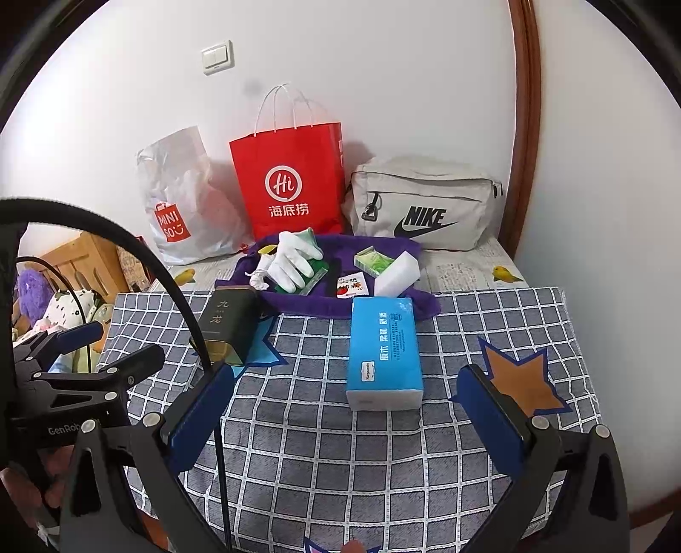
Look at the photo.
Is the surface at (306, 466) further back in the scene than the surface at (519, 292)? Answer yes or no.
no

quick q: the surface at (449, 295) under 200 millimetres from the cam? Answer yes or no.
no

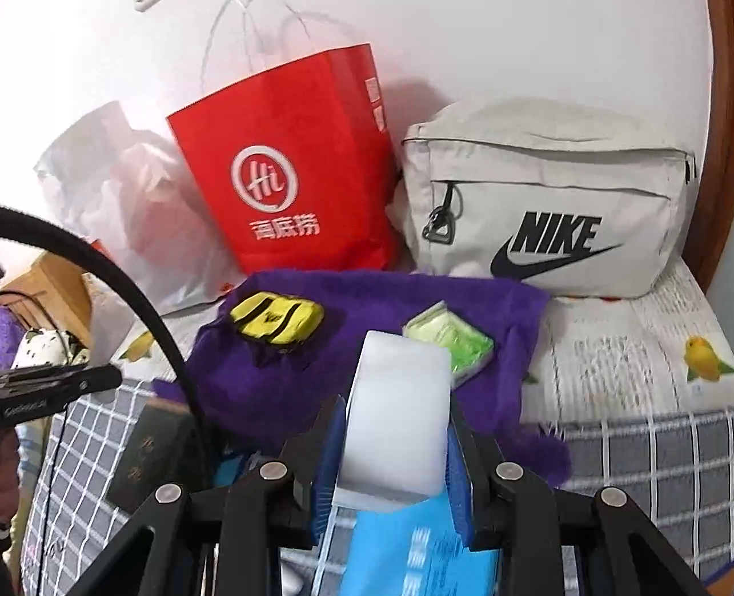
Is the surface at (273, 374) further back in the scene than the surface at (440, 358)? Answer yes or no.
yes

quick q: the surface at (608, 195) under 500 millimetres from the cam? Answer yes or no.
yes

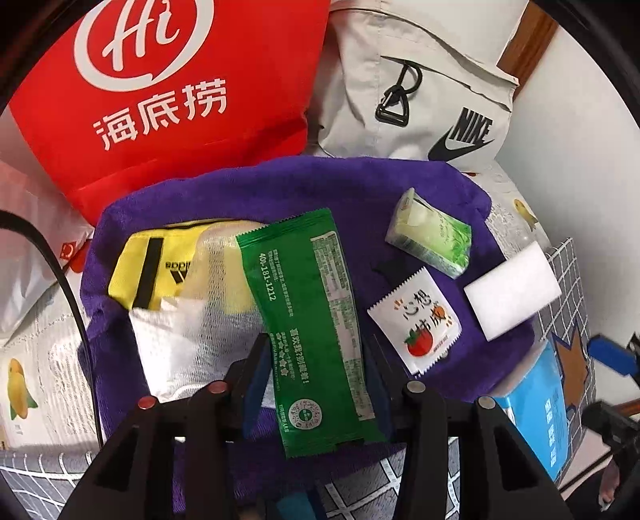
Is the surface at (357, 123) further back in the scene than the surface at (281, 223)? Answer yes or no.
yes

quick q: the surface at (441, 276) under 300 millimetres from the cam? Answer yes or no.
yes

